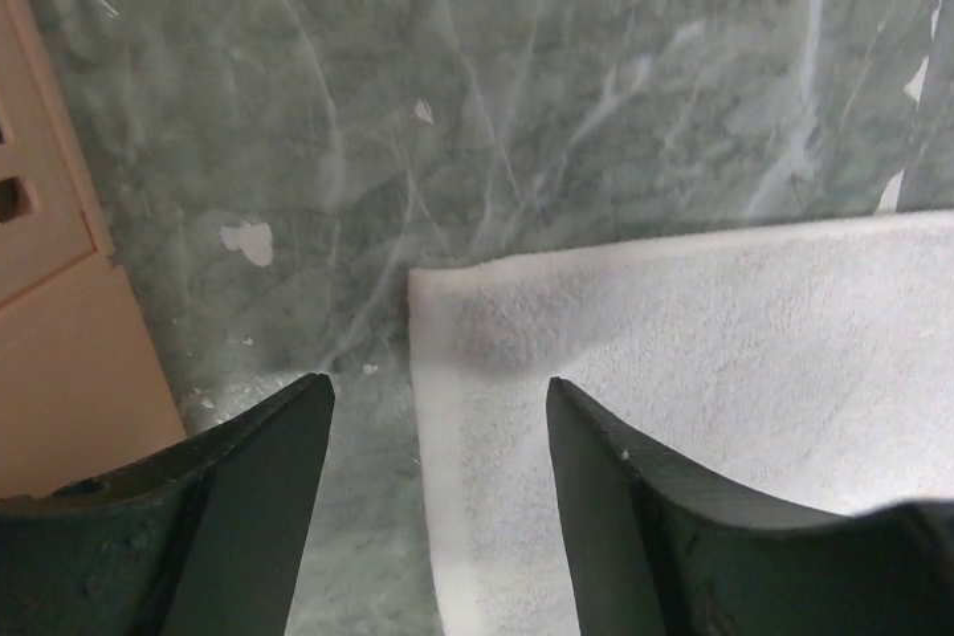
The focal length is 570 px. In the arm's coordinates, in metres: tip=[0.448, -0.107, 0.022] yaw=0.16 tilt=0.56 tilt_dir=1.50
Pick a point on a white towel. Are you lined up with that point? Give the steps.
White towel: pixel (803, 347)
Spot straight below the gripper: (432, 365)
Gap right in the picture ≈ 0.117 m
Gap up in the picture ≈ 0.000 m
Picture right, in the arm's axes = (cos(yaw), sin(yaw)) = (cos(0.16), sin(0.16)) = (0.987, 0.159)
Picture up, in the arm's axes = (-sin(yaw), cos(yaw)) = (-0.159, 0.987)
Move = gap right × picture right + gap up × picture up = 0.117 × (0.987, 0.159) + 0.000 × (-0.159, 0.987) = (0.115, 0.019) m
New position = tip + move = (0.448, -0.107) + (0.115, 0.019) = (0.563, -0.088) m
Distance to move = √(0.115² + 0.019²) = 0.117 m
Lined up (within 0.02 m)? 0.117 ≥ 0.02, so no
